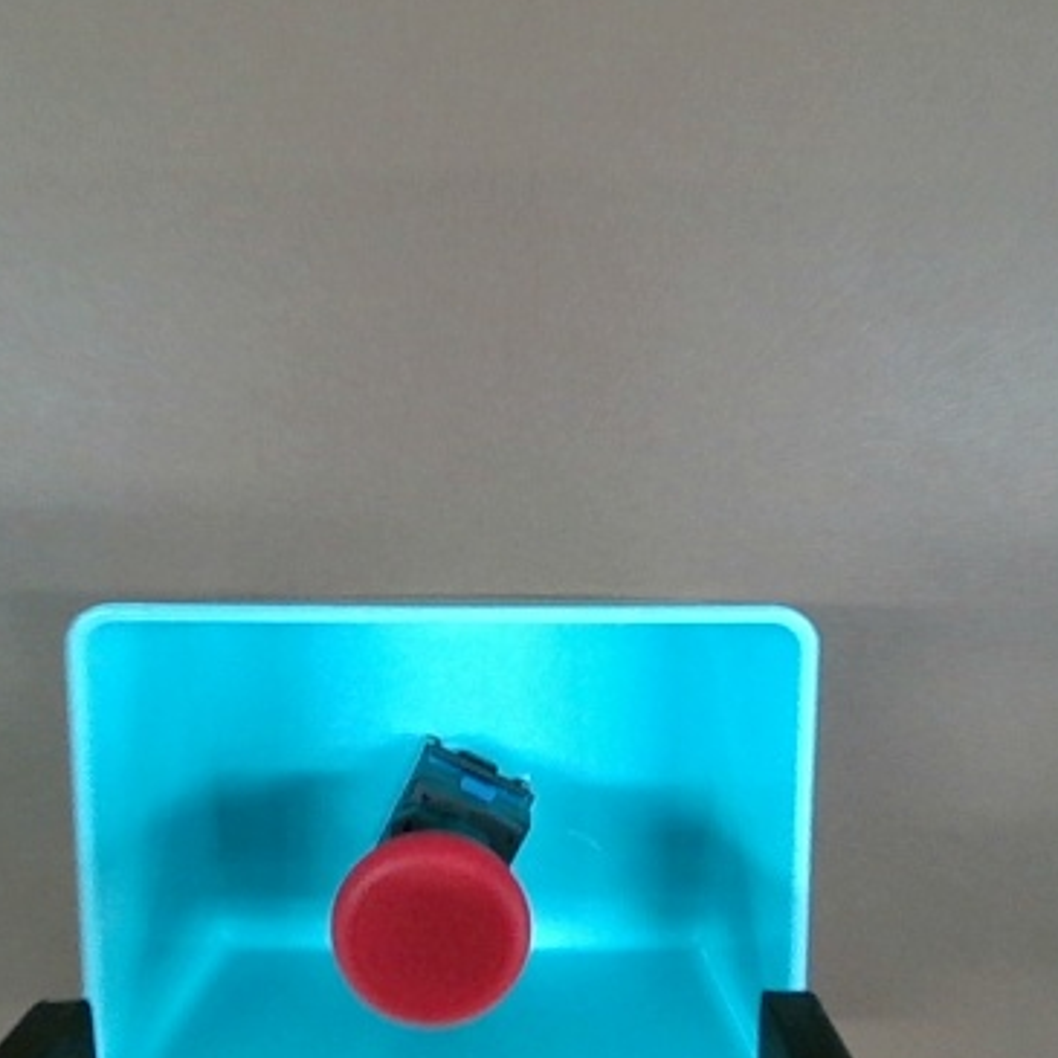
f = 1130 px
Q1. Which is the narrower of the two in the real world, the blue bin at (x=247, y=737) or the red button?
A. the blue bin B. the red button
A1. B.

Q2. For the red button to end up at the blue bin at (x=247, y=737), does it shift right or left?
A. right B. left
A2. B.

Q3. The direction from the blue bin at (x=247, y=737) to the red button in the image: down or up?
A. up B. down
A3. B.

